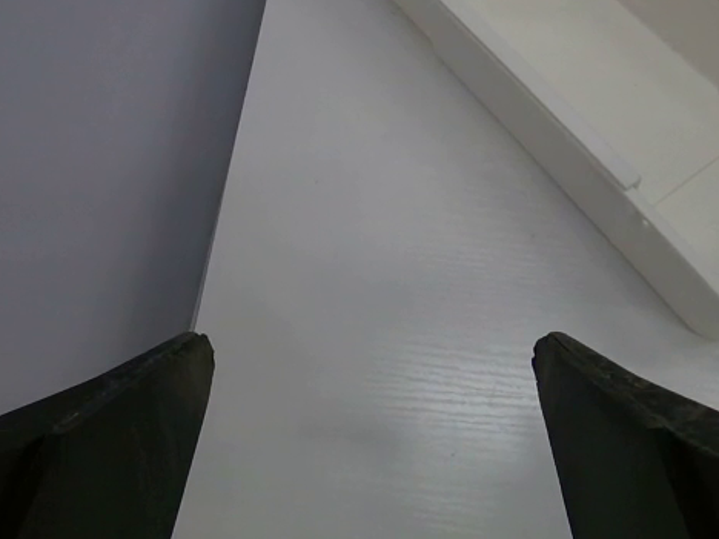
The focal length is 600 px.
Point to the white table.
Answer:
[358,208]

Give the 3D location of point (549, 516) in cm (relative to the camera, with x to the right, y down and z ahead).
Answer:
(7.5, 9.8, 23.1)

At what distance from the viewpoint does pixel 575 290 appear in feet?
0.835

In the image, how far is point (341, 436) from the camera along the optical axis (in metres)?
0.260

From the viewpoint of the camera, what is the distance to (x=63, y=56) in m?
0.348

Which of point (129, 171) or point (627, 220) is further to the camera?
point (129, 171)

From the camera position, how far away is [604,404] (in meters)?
0.099

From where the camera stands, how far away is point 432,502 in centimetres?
24.3

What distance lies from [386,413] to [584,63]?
0.188 m

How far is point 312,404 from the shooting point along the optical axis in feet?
0.879

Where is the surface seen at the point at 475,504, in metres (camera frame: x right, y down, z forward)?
(0.047, 0.095, 0.239)

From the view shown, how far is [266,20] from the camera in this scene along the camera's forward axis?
339 mm

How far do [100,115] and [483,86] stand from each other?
0.204 meters

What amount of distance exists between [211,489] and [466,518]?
11.3cm

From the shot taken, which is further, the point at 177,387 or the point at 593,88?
the point at 593,88

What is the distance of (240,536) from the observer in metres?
0.258

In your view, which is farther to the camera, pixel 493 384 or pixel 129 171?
pixel 129 171

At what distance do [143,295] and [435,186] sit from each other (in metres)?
0.155
